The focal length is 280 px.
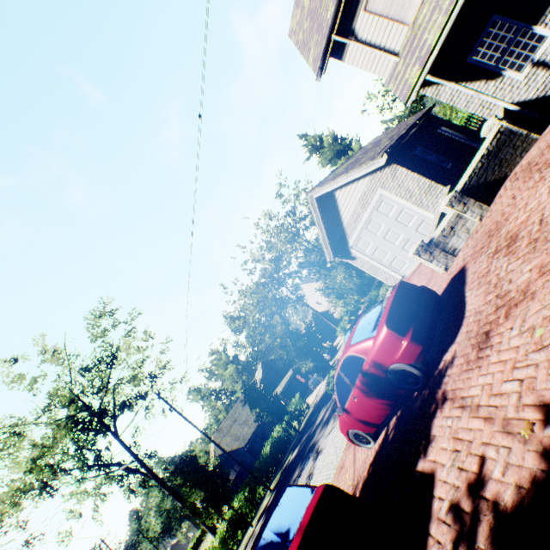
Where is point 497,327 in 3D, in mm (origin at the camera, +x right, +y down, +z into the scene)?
(2887, 687, 3574)

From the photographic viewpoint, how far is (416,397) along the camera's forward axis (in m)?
5.29

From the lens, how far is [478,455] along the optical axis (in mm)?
2916

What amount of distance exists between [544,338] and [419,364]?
2.41m

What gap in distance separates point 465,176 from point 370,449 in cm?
729

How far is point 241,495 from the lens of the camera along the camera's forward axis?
2228cm

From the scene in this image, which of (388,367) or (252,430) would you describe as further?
(252,430)

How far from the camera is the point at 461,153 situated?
13.3 meters

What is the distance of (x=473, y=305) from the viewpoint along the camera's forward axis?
180 inches

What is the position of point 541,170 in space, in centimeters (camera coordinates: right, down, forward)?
(483, -189, 498)

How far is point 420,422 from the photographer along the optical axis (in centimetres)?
461

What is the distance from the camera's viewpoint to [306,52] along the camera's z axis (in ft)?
37.5

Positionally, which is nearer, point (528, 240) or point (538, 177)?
point (528, 240)

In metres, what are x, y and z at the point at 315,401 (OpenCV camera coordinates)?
(3.84, 11.92, 25.86)

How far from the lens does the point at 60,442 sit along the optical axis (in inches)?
859

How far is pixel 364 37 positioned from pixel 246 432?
38.4 m

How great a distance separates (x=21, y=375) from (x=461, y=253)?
26.1 m

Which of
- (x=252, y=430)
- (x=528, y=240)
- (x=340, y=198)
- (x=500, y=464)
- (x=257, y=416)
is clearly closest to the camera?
(x=500, y=464)

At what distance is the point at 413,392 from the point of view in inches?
220

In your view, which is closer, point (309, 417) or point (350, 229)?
point (350, 229)

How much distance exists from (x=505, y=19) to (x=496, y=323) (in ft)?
29.0

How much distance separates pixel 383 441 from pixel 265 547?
3.48 metres

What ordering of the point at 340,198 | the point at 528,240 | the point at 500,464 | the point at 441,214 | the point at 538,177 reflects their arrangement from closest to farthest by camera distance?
the point at 500,464 → the point at 528,240 → the point at 538,177 → the point at 441,214 → the point at 340,198
